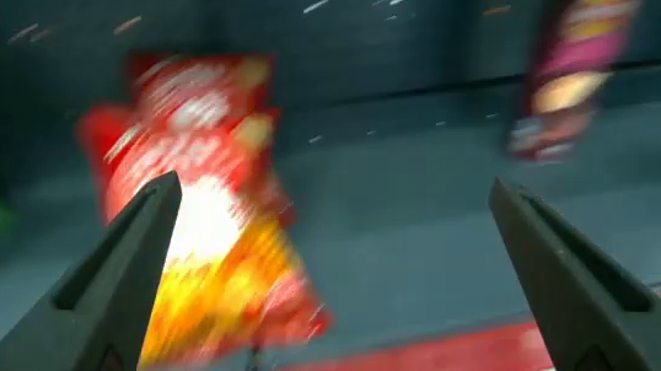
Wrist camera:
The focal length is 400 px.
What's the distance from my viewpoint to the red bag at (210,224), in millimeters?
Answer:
About 243 mm.
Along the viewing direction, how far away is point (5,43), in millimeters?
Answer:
About 355 mm.
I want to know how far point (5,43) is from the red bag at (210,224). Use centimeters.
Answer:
About 29.0 cm.
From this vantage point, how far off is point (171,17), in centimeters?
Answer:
About 37.9 cm.
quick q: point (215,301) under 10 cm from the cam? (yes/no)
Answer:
No.
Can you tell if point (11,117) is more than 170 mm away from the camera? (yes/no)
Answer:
Yes.
